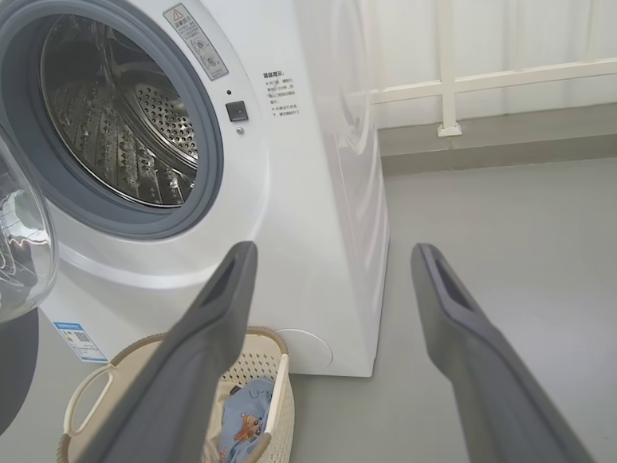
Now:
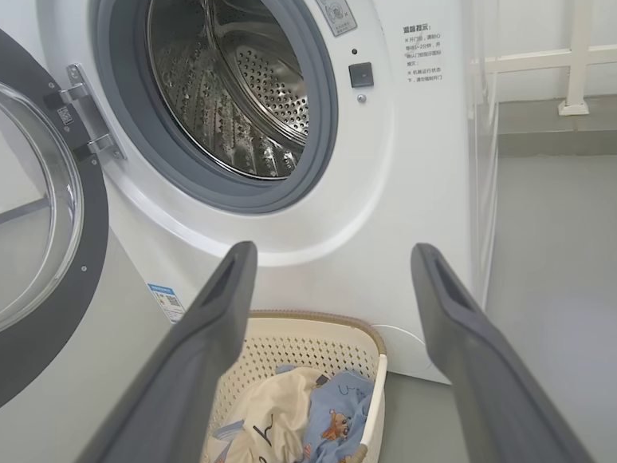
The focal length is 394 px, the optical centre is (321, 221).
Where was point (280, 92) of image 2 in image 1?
[182, 125]
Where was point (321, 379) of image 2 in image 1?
[234, 389]
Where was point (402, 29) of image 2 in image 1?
[263, 75]
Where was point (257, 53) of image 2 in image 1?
[156, 90]
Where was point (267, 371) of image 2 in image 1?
hidden
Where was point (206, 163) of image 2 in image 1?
[107, 195]
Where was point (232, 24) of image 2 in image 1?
[129, 64]
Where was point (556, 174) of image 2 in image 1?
[439, 187]
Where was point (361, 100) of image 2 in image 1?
[240, 132]
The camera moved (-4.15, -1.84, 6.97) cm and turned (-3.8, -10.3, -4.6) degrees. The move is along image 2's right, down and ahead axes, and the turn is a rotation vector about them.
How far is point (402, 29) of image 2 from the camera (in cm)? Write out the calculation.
Match in image 1: (263, 75)
Lens distortion: small
Corrected for the turn = (263, 75) rotated by (3.8, 10.3, 4.6) degrees = (347, 44)
Shift in x = 347 − 402 = -55 px
Pixels from centre = 347 − 321 = 26 px
Depth = (focal length × move right − pixels from centre × move ahead) ÷ shift = (394 × (-4.15) − 26 × 6.97) ÷ (-55) = (-1635.1 − 181.22) ÷ (-55) = -1816.32 ÷ (-55) = 33.0 cm
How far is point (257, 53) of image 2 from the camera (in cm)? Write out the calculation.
Match in image 1: (156, 90)
Lens distortion: small
Corrected for the turn = (156, 90) rotated by (3.8, 10.3, 4.6) degrees = (243, 59)
Shift in x = 243 − 257 = -14 px
Pixels from centre = 243 − 321 = -78 px
Depth = (focal length × move right − pixels from centre × move ahead) ÷ shift = (394 × (-4.15) − (-78) × 6.97) ÷ (-14) = (-1635.1 − (-543.66)) ÷ (-14) = -1091.44 ÷ (-14) = 78.0 cm
